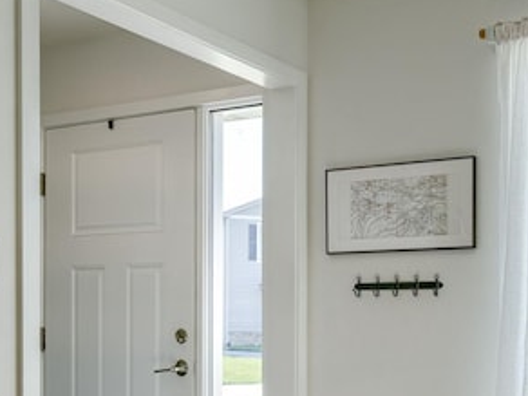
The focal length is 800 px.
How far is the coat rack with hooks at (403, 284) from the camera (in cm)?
316.4
